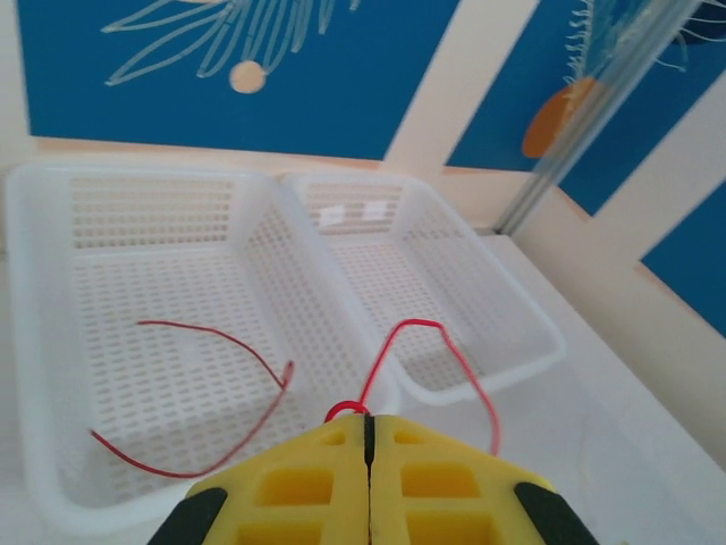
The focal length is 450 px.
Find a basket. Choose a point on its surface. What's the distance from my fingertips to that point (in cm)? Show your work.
Where the fingertips would meet: at (371, 438), depth ≈ 9.4 cm
Basket: at (117, 246), depth ≈ 49.0 cm
Ahead = object depth − fingertip depth = 49.0 − 9.4 = 39.6 cm
Right of the fingertips ≈ -27.4 cm
Down from the fingertips ≈ -6.2 cm
Straight-line distance = √(ahead² + right² + down²) = √(39.6² + (-27.4)² + (-6.2)²) = 48.6 cm
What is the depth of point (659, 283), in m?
0.74
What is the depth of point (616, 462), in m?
0.58
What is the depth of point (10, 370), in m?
0.37
